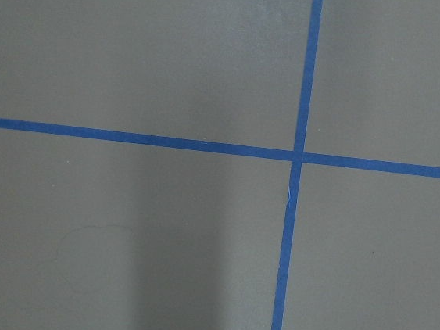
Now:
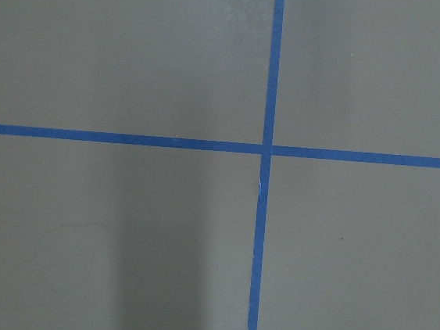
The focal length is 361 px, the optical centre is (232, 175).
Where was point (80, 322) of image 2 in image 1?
[99, 325]
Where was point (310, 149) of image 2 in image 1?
[344, 158]
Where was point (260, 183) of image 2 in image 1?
[289, 191]
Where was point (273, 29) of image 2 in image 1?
[310, 30]
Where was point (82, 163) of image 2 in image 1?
[107, 164]
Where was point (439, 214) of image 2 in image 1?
out of view
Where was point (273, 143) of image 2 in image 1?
[305, 150]
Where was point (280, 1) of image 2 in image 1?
[319, 1]
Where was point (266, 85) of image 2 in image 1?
[300, 89]
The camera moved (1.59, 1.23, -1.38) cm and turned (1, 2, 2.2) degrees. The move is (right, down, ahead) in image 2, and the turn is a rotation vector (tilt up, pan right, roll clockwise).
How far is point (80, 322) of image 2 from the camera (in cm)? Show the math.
In image 1: (99, 325)
Lens distortion: small
Without the rotation = (99, 325) rotated by (-1, -2, -2.2) degrees = (90, 340)
Parallax in y = 340 − 322 = 18 px
Pixels from centre = 340 − 175 = 165 px
Depth = (focal length × move down − pixels from centre × move ahead) / parallax = (361 × 1.23 − 165 × (-1.38)) / 18 = (444.03 − (-227.7)) / 18 = 671.73 / 18 = 37.3 cm
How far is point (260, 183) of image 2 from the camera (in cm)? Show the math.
In image 1: (289, 191)
Lens distortion: small
Without the rotation = (289, 191) rotated by (-1, -2, -2.2) degrees = (277, 195)
Parallax in x = 277 − 260 = 17 px
Pixels from centre = 277 − 232 = 45 px
Depth = (focal length × move right − pixels from centre × move ahead) / parallax = (361 × 1.59 − 45 × (-1.38)) / 17 = (573.99 − (-62.1)) / 17 = 636.09 / 17 = 37.4 cm
